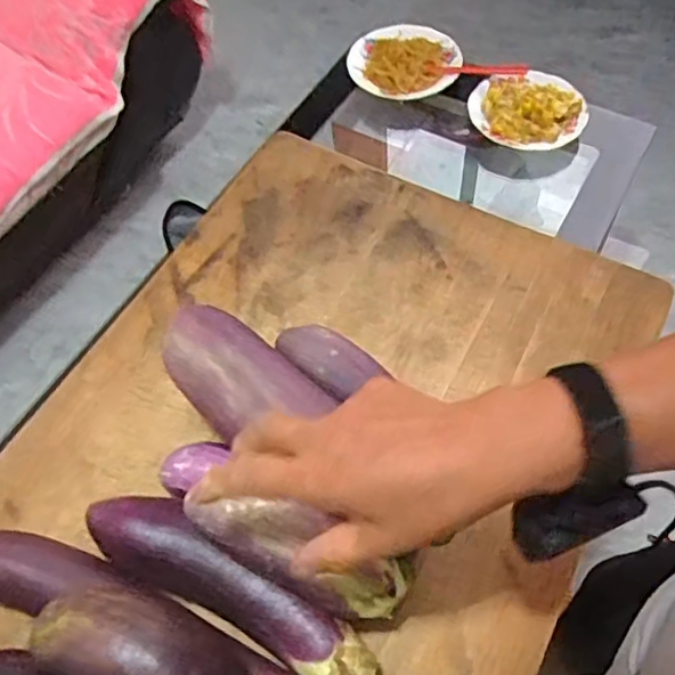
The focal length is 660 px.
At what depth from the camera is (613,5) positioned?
204.2cm

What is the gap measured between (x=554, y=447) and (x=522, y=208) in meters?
1.040

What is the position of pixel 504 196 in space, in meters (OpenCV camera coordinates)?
(0.316, -0.264, 1.233)

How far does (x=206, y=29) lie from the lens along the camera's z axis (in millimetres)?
1609

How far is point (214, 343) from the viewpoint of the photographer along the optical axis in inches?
17.54

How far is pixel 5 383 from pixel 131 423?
40.52 inches

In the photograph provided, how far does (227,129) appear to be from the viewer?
177.8 centimetres

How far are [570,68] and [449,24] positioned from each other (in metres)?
0.432

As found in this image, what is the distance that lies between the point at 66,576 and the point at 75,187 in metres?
1.270

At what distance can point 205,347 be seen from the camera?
446mm

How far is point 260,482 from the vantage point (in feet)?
1.064

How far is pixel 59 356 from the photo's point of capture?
4.931ft

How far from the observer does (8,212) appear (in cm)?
124.6

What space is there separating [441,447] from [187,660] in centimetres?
19.3

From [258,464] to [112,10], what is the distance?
1.320m

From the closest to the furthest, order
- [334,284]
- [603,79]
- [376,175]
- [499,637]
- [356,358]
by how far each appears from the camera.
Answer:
[499,637]
[356,358]
[334,284]
[376,175]
[603,79]

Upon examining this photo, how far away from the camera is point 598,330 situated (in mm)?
559

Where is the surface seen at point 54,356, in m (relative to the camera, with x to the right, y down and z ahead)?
(-0.618, 0.042, 1.495)

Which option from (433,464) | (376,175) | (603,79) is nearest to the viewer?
(433,464)

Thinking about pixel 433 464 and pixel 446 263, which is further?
pixel 446 263

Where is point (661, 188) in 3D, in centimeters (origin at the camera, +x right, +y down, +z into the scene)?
(80.5, -36.9, 160.3)

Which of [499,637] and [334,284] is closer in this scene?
[499,637]
